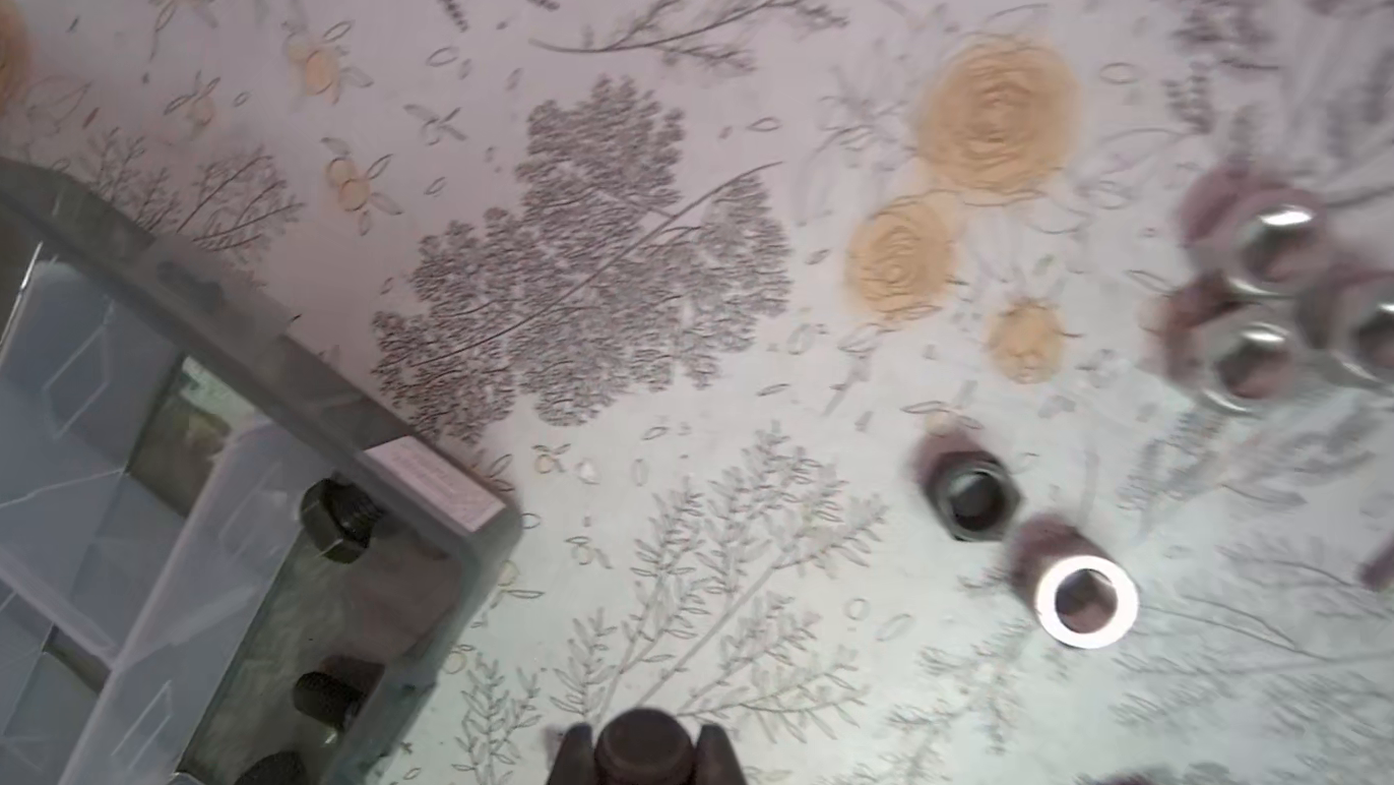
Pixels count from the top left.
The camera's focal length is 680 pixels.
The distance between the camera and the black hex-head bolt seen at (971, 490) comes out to 183 mm.
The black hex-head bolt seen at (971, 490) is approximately 21 mm in width.
